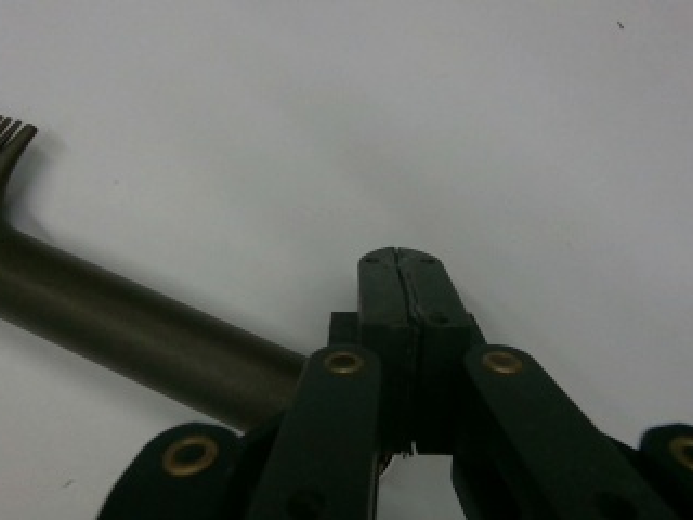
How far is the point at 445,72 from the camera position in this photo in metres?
0.143

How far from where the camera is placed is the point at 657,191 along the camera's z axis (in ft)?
0.437

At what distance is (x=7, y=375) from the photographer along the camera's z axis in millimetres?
110

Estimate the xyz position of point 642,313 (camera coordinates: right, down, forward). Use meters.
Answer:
(0.078, 0.014, 0.122)

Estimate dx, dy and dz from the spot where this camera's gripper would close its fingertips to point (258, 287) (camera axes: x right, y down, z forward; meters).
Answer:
(-0.033, 0.000, 0.007)

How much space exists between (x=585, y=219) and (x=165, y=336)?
11.1 centimetres

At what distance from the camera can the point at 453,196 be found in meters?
0.130

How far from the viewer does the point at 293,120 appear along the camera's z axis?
13.6 cm

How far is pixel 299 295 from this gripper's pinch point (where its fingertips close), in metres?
0.024

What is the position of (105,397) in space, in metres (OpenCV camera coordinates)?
(-0.056, 0.032, 0.110)

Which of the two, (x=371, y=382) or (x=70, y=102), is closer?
(x=371, y=382)

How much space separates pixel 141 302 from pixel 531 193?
103 millimetres

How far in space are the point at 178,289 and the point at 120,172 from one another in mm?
38

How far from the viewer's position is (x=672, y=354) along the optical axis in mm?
118

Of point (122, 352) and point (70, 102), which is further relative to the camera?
point (70, 102)

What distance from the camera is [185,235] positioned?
0.123 metres

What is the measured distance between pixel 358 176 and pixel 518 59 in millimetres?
66

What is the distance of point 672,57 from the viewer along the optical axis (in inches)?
5.88

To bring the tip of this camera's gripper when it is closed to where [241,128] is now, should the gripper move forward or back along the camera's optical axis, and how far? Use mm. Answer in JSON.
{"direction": "forward", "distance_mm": 22}

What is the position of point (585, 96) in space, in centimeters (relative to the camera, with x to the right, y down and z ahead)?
(7.4, -5.0, 14.3)

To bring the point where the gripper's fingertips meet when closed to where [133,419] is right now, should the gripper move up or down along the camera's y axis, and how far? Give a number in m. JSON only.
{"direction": "down", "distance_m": 0.030}

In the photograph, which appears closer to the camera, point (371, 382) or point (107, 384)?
point (371, 382)

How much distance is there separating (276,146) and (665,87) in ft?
0.404

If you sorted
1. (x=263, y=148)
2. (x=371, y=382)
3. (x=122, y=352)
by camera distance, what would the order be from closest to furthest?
(x=371, y=382), (x=122, y=352), (x=263, y=148)

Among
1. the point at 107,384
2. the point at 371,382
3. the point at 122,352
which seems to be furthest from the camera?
the point at 107,384

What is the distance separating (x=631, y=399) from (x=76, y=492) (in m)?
0.131

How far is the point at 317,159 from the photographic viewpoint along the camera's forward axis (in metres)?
0.132
